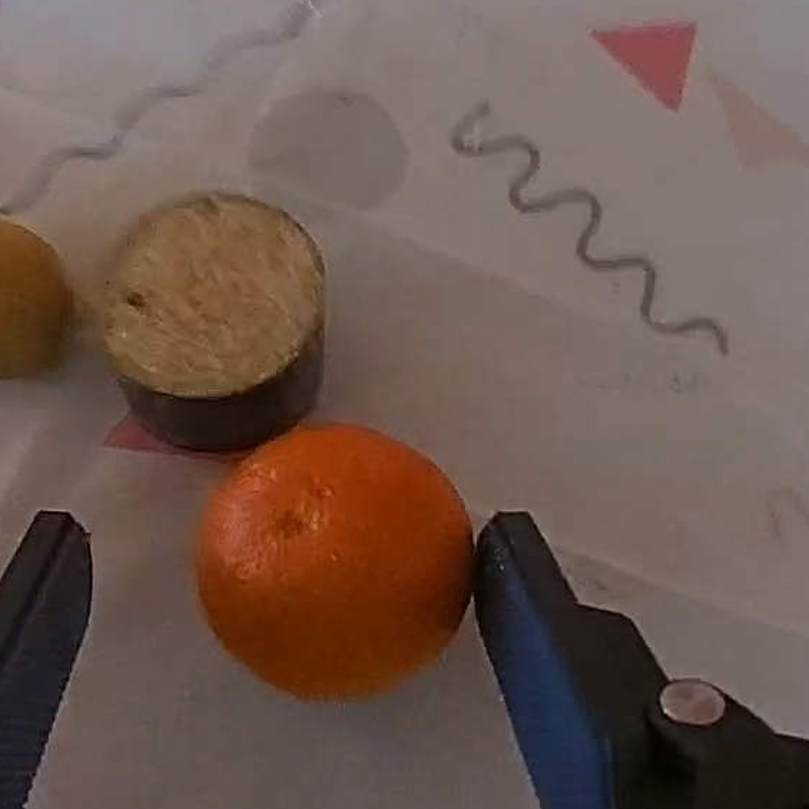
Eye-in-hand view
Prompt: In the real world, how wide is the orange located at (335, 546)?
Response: About 3.6 centimeters.

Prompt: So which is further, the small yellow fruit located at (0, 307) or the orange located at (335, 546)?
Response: The small yellow fruit.

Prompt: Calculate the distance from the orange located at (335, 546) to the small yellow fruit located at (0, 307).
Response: About 6.7 centimeters.

